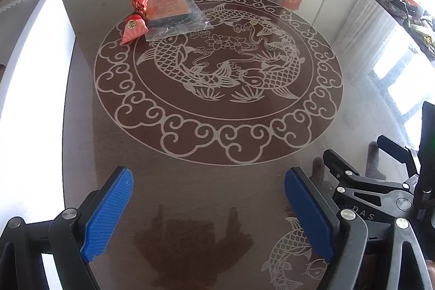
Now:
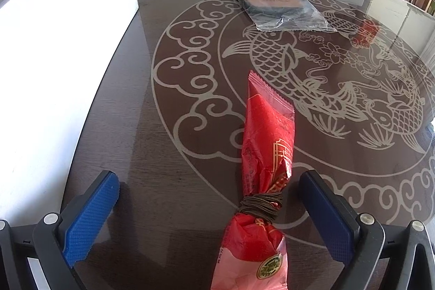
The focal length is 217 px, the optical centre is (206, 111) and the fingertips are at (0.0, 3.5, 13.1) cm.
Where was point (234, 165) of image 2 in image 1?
[150, 127]
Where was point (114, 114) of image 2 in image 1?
[78, 117]
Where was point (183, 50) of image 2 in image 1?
[112, 65]
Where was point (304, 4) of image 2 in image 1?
[190, 9]
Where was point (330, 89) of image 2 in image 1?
[210, 70]
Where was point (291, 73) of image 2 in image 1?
[182, 65]
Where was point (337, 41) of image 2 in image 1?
[221, 31]
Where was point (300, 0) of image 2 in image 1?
[188, 6]
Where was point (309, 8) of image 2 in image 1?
[193, 13]
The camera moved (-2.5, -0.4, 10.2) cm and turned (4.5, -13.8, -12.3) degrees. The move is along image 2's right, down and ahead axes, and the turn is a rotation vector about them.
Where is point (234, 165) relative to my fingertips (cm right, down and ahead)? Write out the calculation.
Match in image 1: (150, 127)
Lens distortion: too large to triangulate
Depth ≈ 12.1 cm
Right of the camera = (x - centre x) · depth / focal length = (234 - 206) · 12.1 / 217 = 1.6 cm
Down from the camera = (y - centre y) · depth / focal length = (165 - 111) · 12.1 / 217 = 3.0 cm
Offset = (right, down, depth) - fingertips = (1.6, 3.0, 12.1) - (0.0, 3.5, 13.1) = (1.6, -0.5, -1.0) cm
Between the fingers? yes
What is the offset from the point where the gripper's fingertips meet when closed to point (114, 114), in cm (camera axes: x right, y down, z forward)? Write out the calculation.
Match in image 1: (78, 117)
Lens distortion: too large to triangulate
Depth ≈ 14.4 cm
Right of the camera ≈ -6.5 cm
Down from the camera ≈ 0.2 cm
Offset = (right, down, depth) - fingertips = (-6.5, 0.2, 14.4) - (0.0, 3.5, 13.1) = (-6.5, -3.3, 1.3) cm
Between the fingers? no
